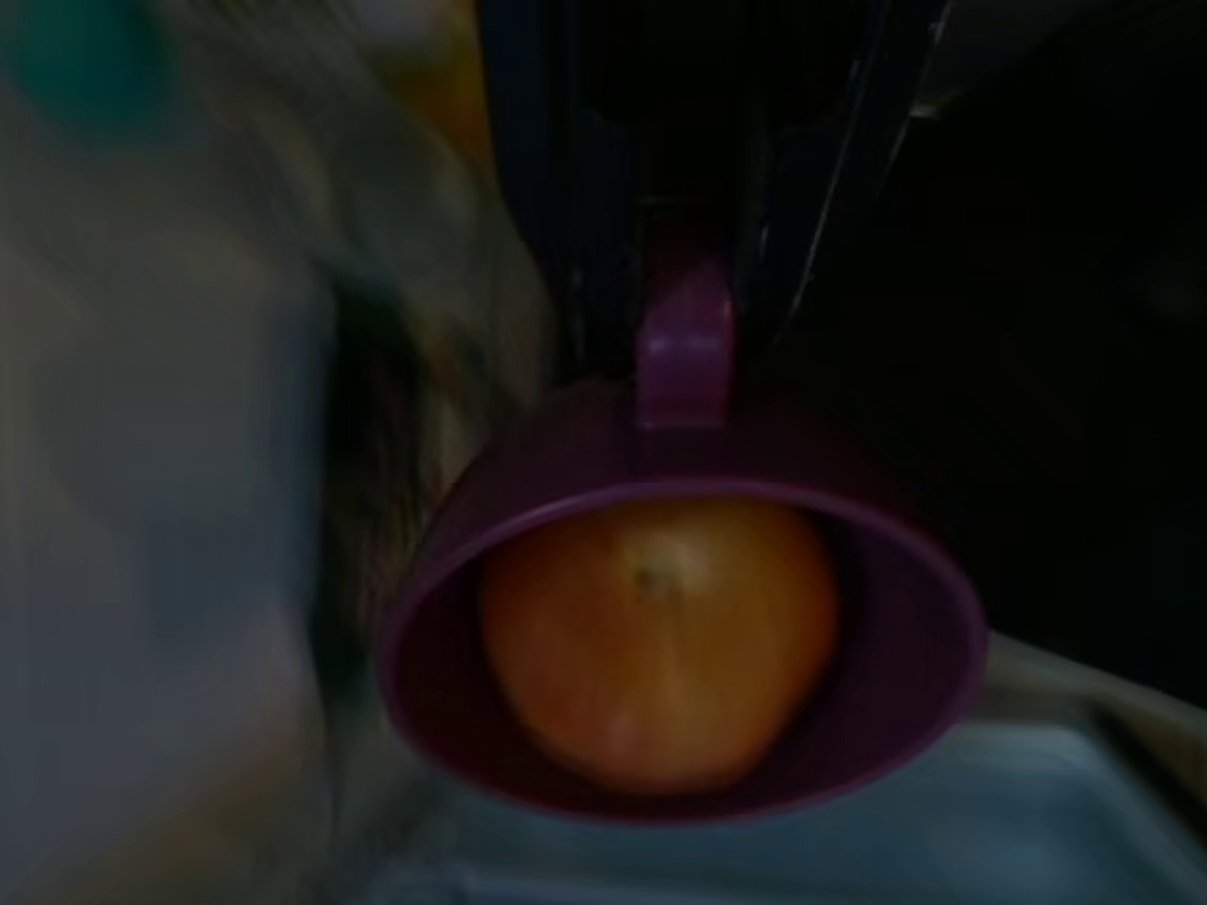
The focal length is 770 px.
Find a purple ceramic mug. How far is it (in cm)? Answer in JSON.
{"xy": [661, 425], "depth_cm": 9.2}
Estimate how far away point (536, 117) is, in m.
0.066
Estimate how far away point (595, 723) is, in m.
0.119
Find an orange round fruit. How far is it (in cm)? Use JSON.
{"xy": [661, 632], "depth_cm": 11.2}
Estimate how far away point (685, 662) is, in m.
0.112
